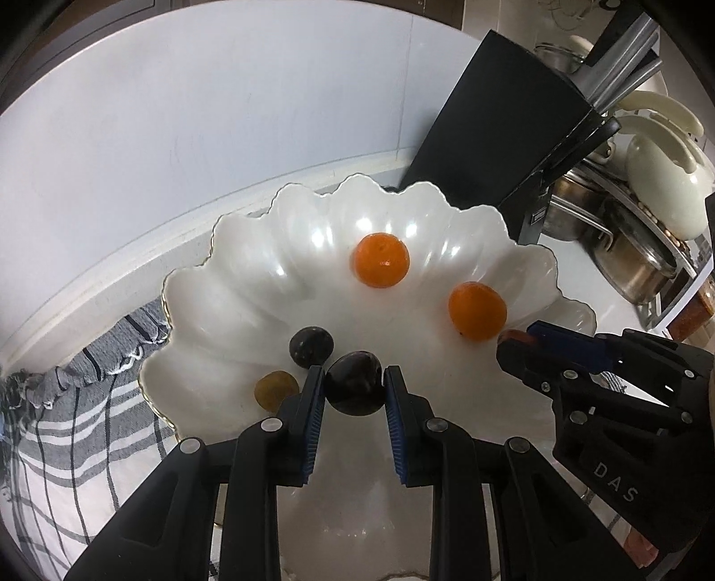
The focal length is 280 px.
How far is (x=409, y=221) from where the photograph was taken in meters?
0.23

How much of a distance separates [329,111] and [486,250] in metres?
0.20

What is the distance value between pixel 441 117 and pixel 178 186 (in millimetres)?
250

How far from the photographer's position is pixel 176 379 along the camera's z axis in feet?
0.40

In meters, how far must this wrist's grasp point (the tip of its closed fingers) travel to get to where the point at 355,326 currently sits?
0.08

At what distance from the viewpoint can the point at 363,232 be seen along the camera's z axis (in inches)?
9.21

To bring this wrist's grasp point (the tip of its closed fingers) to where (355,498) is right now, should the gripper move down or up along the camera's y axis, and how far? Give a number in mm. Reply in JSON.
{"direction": "down", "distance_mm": 81}

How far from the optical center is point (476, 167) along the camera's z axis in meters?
0.21

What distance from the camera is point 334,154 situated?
0.26 meters

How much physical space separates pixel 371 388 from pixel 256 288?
0.13m

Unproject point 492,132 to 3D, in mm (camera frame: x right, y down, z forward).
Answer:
(117, -146, 178)

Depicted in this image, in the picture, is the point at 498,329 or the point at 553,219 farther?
the point at 553,219

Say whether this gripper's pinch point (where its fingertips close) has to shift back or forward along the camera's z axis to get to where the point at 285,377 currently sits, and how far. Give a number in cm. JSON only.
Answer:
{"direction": "forward", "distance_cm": 2.6}

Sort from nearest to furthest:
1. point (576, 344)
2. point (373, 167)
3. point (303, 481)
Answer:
1. point (303, 481)
2. point (576, 344)
3. point (373, 167)

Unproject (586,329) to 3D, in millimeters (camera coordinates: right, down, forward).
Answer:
(163, 18, 141)

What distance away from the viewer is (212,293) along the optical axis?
0.550 feet

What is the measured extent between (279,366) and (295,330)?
33mm

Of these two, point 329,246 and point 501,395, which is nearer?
point 501,395

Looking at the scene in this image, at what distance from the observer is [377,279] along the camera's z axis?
0.708 feet

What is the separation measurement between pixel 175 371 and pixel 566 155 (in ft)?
1.02

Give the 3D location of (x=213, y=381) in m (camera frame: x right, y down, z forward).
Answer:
(-0.084, 0.046, 0.144)

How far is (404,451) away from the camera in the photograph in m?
0.07

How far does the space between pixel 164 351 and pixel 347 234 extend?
0.17 meters

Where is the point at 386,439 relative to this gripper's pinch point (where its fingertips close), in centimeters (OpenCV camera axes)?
(2.0, 4.9, 2.5)

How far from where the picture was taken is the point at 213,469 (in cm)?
6.3

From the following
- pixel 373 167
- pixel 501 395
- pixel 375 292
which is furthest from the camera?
pixel 373 167

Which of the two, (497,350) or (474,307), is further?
(474,307)
